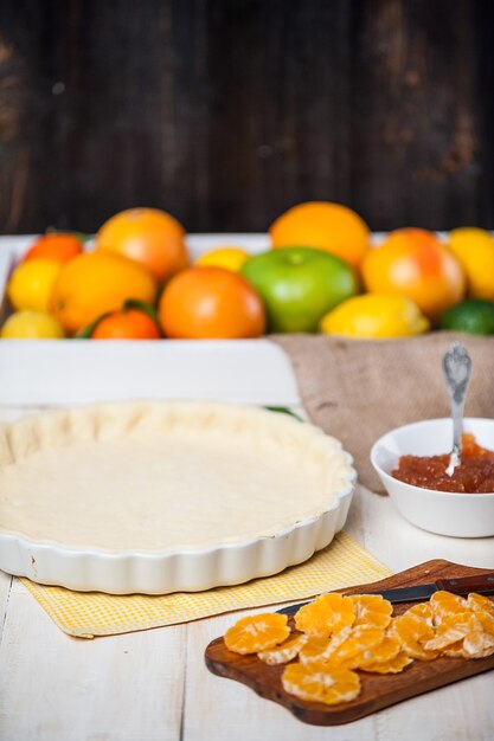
Measured along its longest side, the yellow lemon seen at (x=374, y=317) is about 9.2 cm.
In the real world, the longest dimension of the mandarin slice seen at (x=321, y=683) is about 4.6 cm.
The Euclidean distance from the mandarin slice seen at (x=321, y=683) to the metal spoon seen at (x=456, y=395) measures 30.8 cm.
Of the two, the yellow lemon seen at (x=374, y=317) and the mandarin slice seen at (x=321, y=683), the farther is the yellow lemon.
